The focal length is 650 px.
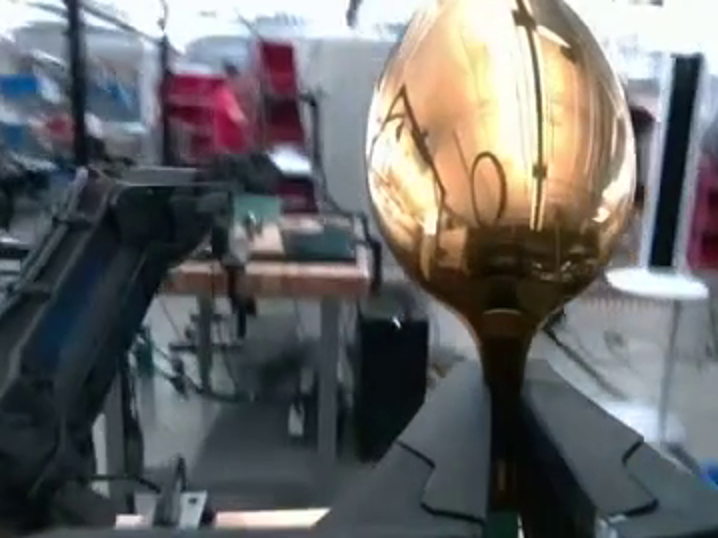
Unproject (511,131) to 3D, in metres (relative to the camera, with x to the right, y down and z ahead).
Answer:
(0.023, -0.021, 0.095)

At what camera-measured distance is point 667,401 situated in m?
2.772

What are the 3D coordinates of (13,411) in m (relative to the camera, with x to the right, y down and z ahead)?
(-0.206, 0.086, 0.412)

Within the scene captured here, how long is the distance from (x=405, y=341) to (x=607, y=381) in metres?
1.350

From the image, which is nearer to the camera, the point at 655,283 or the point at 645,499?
the point at 645,499

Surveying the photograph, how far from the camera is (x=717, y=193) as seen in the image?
360.8 cm

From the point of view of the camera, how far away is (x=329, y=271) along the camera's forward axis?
167.0 centimetres

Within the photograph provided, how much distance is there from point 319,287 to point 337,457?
684mm

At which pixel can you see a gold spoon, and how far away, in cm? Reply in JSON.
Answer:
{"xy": [499, 141], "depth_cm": 9.5}

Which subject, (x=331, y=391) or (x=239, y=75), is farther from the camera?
(x=239, y=75)

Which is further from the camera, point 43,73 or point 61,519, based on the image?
point 43,73

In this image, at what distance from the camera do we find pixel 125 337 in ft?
1.735

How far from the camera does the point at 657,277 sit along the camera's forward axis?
2.439m

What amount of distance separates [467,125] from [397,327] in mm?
2075

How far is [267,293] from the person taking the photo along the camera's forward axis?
1.670 m

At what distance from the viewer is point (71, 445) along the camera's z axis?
18.05 inches

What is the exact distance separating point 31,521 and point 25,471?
0.144 feet

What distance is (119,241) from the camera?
527 millimetres
